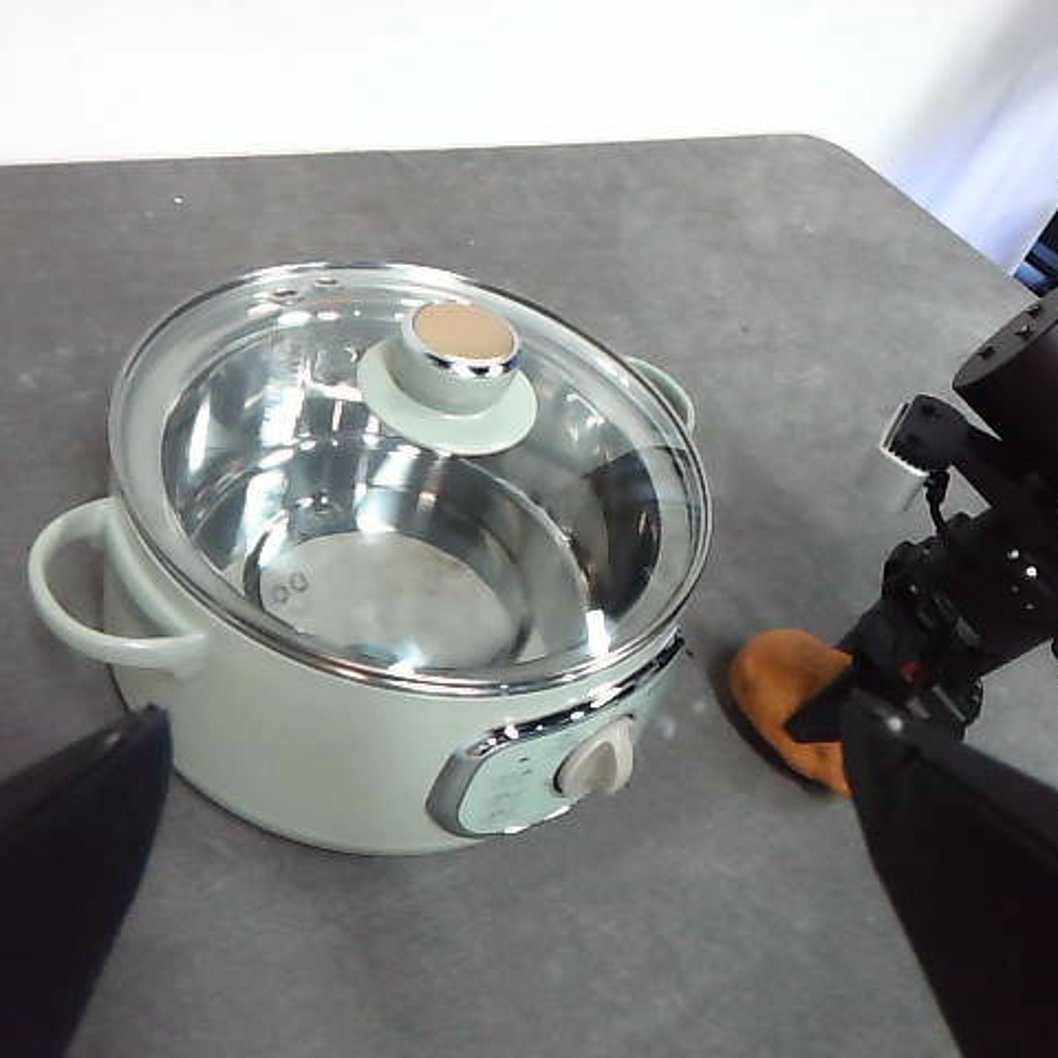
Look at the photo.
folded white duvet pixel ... Folded white duvet not visible
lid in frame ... YES
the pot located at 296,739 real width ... 0.23 metres
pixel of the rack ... No rack in view
